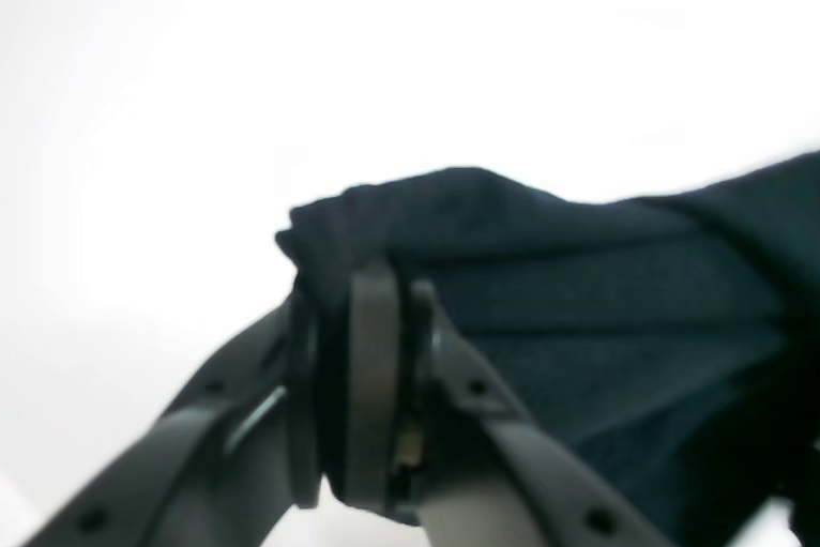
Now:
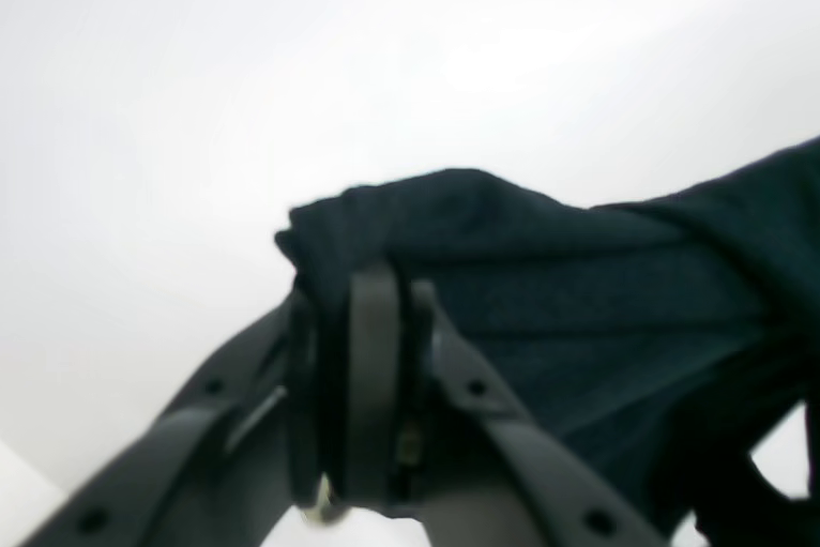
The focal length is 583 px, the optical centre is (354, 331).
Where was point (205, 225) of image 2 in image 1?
hidden
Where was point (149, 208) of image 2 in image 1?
hidden
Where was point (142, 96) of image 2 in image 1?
[242, 275]
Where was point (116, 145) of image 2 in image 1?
[217, 312]
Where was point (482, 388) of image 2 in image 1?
on the gripper
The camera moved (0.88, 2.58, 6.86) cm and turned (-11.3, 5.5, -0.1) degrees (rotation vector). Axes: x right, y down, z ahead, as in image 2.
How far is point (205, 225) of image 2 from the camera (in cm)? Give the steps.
In image 1: hidden, so can't triangulate
Depth by eye ~ 58.0 cm
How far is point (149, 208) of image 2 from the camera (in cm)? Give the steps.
In image 1: hidden, so can't triangulate
Depth by eye ~ 56.0 cm
